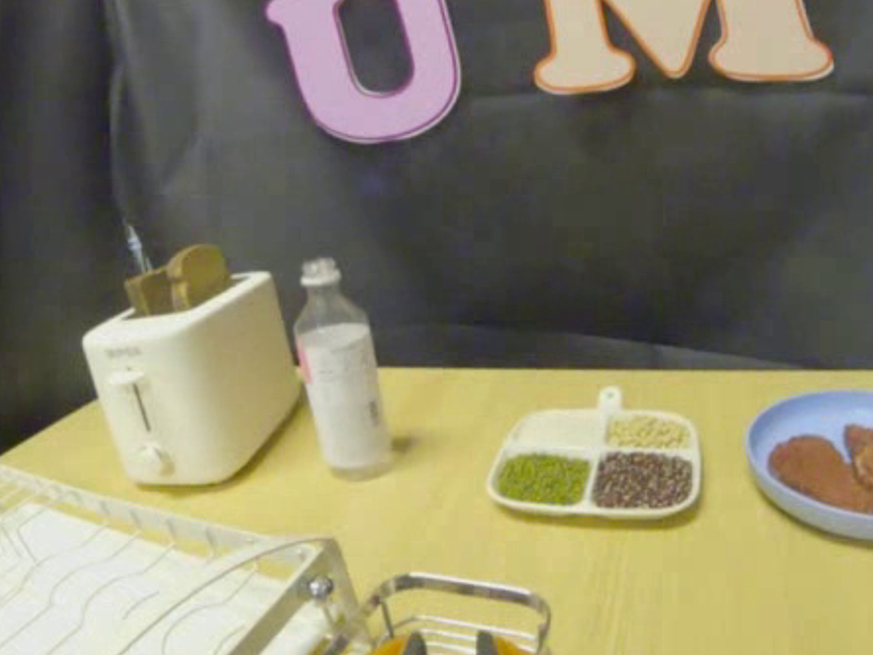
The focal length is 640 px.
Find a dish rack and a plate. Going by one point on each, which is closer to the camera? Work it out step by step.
Dish rack: pixel (61, 636), depth ≈ 37.2 cm
Plate: pixel (569, 433), depth ≈ 54.3 cm
Depths: 37.2 < 54.3
Answer: dish rack
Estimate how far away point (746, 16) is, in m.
0.56
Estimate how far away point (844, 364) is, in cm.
69.1
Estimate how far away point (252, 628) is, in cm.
26.4
